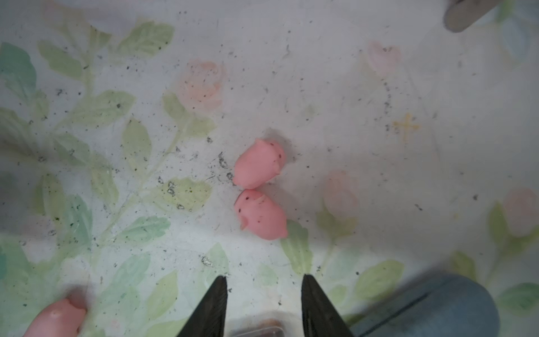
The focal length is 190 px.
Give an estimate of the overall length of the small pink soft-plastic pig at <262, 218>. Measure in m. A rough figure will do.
It measures roughly 0.05 metres.
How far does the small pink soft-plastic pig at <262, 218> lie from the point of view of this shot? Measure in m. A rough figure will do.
Close to 0.15 metres.
